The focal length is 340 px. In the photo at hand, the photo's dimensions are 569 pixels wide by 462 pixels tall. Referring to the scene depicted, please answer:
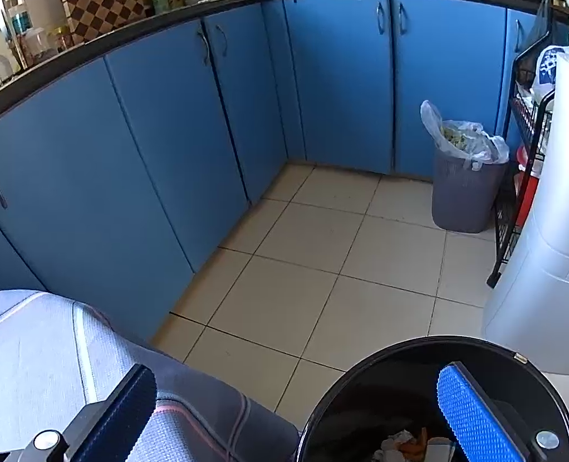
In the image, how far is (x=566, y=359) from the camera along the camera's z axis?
0.604 m

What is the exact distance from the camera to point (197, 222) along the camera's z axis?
1021 millimetres

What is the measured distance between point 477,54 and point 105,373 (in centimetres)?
121.1

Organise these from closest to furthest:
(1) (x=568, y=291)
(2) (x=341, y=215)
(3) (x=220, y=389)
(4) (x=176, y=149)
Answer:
(3) (x=220, y=389) → (1) (x=568, y=291) → (4) (x=176, y=149) → (2) (x=341, y=215)

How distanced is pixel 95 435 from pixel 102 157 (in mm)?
735

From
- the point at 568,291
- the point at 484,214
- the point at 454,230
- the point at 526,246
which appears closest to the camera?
the point at 568,291

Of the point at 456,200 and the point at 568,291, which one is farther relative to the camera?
the point at 456,200

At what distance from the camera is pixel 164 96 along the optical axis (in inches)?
31.45

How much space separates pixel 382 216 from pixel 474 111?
0.514 metres

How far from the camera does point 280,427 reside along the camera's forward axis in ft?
1.118

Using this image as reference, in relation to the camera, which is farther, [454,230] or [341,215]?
[341,215]

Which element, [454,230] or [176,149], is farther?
[454,230]

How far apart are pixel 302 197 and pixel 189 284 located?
0.549 m

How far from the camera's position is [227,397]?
26.2 cm

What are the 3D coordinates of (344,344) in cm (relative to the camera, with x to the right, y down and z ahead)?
(15.4, 28.9, 84.0)

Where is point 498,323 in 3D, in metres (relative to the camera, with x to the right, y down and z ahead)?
(0.522, 0.211, 0.699)

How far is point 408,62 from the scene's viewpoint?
100.6 cm

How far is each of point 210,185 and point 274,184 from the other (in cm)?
43.8

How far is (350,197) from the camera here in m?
1.300

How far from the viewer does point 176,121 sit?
85.8cm

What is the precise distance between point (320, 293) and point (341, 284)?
0.066 meters

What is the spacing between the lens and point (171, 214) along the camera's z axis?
0.912m

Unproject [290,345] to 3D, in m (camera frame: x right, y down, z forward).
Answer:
(0.014, 0.297, 0.864)
